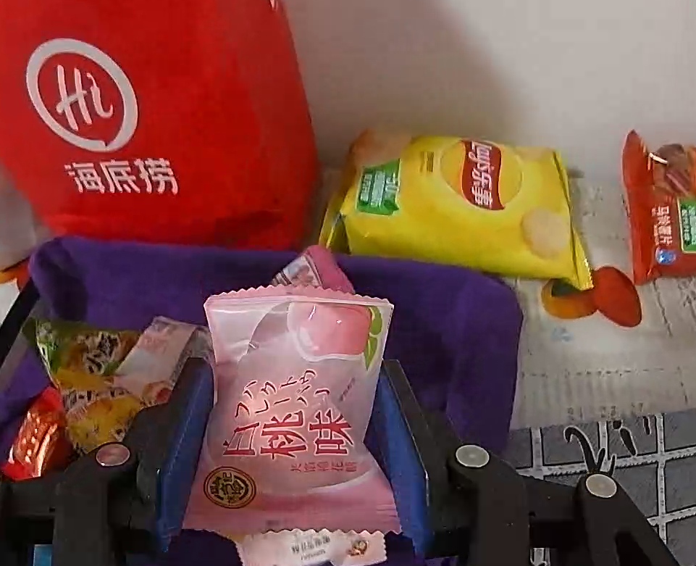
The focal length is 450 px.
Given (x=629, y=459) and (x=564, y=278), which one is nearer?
(x=629, y=459)

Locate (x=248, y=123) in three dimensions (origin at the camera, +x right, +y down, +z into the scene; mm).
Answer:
(-51, -83, 218)

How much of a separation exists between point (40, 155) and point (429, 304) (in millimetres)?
286

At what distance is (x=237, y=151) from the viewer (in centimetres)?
23.5

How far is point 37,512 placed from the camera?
58 millimetres

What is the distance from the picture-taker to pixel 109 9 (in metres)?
0.17

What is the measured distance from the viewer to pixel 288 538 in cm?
19.1

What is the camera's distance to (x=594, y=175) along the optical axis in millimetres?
363

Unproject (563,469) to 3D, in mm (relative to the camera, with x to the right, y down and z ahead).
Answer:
(122, 103, 211)

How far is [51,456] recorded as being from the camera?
0.21 meters

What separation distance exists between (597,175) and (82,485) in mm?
432

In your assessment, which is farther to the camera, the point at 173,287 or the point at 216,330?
the point at 173,287

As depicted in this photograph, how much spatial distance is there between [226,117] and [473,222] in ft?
0.55

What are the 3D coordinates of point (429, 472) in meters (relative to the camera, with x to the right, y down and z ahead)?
(0.016, 0.035, 0.077)

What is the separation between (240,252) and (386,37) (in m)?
0.20

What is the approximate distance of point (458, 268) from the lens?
0.26 m

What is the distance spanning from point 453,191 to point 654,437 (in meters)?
0.21

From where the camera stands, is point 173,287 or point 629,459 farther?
point 173,287

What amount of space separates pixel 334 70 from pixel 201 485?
31.9 cm

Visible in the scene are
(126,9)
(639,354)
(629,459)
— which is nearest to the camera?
(126,9)

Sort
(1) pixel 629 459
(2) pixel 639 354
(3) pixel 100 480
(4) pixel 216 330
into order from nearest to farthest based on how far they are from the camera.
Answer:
(3) pixel 100 480
(4) pixel 216 330
(1) pixel 629 459
(2) pixel 639 354

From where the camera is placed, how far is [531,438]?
0.22 metres

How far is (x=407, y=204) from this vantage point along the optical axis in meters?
0.29
